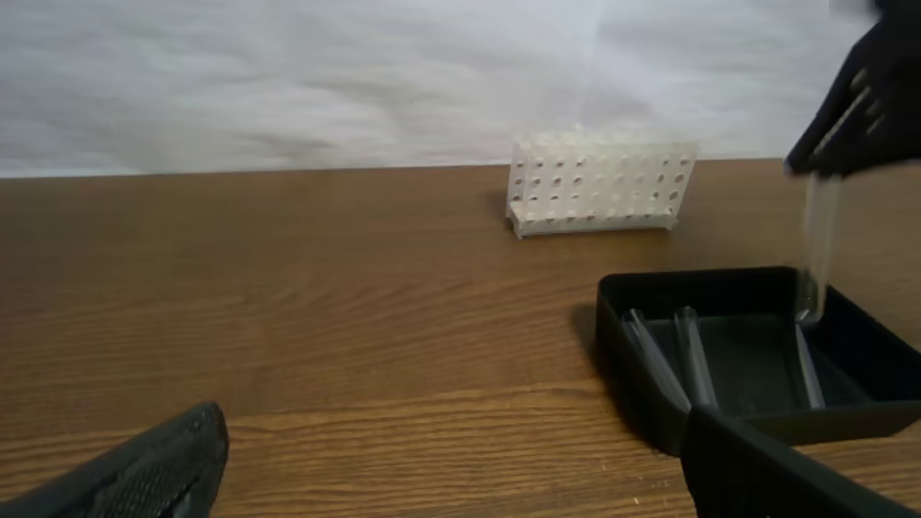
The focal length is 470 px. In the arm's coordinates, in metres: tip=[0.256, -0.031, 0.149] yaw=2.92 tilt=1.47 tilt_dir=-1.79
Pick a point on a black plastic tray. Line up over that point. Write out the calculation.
Black plastic tray: at (868, 364)
Spot straight below the gripper: below the picture
Gap right in the picture ≈ 0.285 m
Gap up in the picture ≈ 0.177 m
Picture right, in the arm's axes = (cos(yaw), sin(yaw)) = (cos(2.92), sin(2.92)) = (-0.976, 0.220)
Picture up, in the arm's axes = (-sin(yaw), cos(yaw)) = (-0.220, -0.976)
Move = gap right × picture right + gap up × picture up = 0.285 × (-0.976, 0.220) + 0.177 × (-0.220, -0.976) = (-0.317, -0.110) m
New position = tip + move = (0.256, -0.031) + (-0.317, -0.110) = (-0.061, -0.141) m
Length of the move = √((-0.317)² + (-0.110)²) = 0.336 m
Already lined up (within 0.02 m)? 0.336 ≥ 0.02, so no
